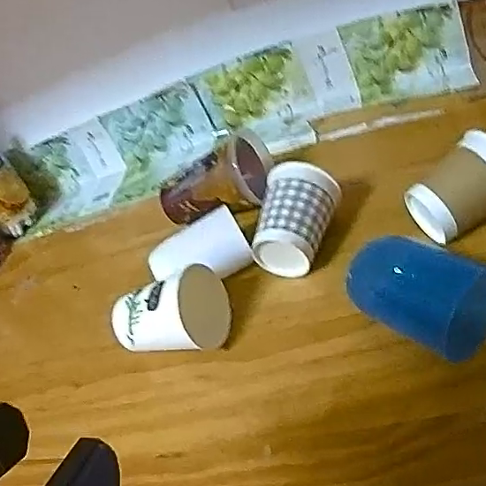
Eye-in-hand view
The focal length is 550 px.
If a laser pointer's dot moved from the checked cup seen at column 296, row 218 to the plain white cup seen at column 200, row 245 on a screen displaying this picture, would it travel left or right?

left

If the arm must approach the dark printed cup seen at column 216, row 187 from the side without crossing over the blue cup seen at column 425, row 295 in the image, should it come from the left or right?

left

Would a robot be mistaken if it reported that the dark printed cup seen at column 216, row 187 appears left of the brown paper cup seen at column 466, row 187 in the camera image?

no

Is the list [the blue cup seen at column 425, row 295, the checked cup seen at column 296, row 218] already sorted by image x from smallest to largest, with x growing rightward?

no

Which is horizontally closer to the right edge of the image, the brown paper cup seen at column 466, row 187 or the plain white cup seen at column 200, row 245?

the brown paper cup

